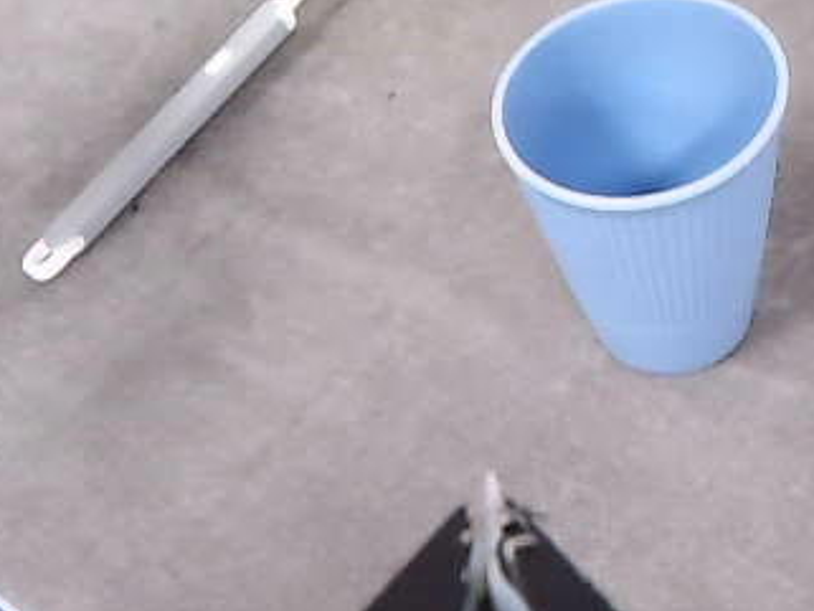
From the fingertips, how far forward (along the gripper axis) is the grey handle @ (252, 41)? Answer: 0.400 m
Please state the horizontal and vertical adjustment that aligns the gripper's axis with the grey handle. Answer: left 0.104 m; up 0.002 m
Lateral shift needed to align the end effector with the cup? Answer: right 0.048 m
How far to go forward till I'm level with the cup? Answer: 0.243 m
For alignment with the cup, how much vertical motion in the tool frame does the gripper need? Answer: up 0.003 m
